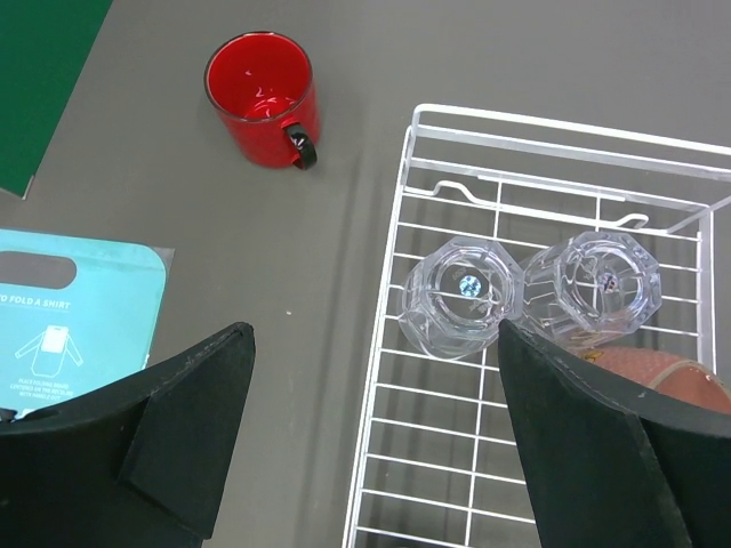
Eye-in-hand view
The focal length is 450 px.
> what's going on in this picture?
a view from above shows dark gripper fingers over a gray surface, with a white wire rack holding clear glasses, a red mug beside it and a light blue shirt-folding board on the left.
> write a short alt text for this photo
a gripper reaches over a gray surface with a mug and a wire rack of cups.
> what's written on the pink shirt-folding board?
the board is actually light blue, and its text is about how to fold a shirt.
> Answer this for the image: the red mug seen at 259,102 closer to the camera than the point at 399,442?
No.
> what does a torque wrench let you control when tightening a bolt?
how much twisting force is applied
